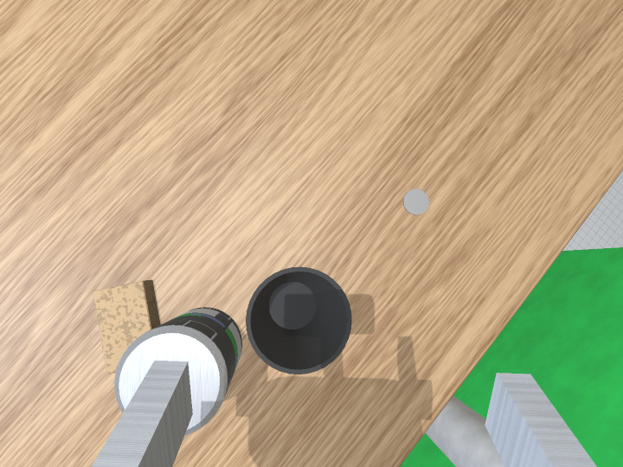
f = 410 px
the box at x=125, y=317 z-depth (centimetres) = 33
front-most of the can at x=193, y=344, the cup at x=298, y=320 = can
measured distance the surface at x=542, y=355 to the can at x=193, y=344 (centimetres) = 85
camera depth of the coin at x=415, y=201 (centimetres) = 39
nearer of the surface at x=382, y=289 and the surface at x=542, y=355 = surface at x=382, y=289
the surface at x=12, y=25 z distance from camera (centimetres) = 37
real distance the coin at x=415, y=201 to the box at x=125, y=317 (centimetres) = 27
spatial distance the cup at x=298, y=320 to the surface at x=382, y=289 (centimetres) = 8
